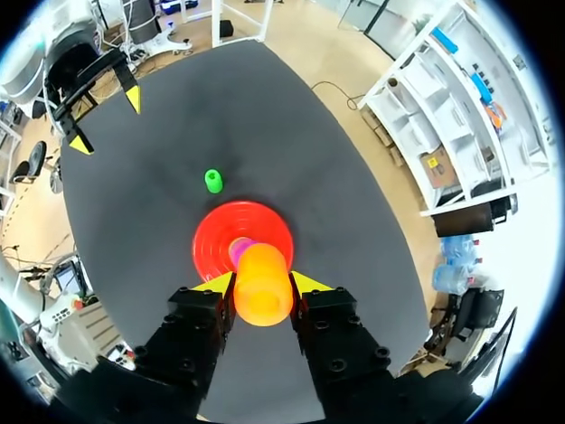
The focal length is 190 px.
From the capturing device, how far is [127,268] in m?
0.262

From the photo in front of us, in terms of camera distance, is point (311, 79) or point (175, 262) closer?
point (175, 262)

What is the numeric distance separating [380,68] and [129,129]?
8.693 feet

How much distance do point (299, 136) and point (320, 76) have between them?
1.487 metres

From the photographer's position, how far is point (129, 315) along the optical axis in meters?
0.245

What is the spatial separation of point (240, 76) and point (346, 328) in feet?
1.655

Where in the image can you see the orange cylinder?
(263,284)

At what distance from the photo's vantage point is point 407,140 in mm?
1133

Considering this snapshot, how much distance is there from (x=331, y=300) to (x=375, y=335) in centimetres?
43.2

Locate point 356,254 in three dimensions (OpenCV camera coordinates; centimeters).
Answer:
(15.4, 8.8, 36.9)

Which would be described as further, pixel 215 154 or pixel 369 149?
pixel 369 149

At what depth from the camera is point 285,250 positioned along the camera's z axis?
31.6 cm

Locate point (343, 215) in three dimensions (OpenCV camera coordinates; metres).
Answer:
(0.123, 0.008, 0.374)

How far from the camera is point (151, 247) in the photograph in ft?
0.924

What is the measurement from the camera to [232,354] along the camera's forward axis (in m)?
0.283

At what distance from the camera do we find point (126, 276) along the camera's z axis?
10.17 inches

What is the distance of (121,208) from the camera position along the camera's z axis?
0.899ft

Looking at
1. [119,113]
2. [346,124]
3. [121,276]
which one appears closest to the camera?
[121,276]
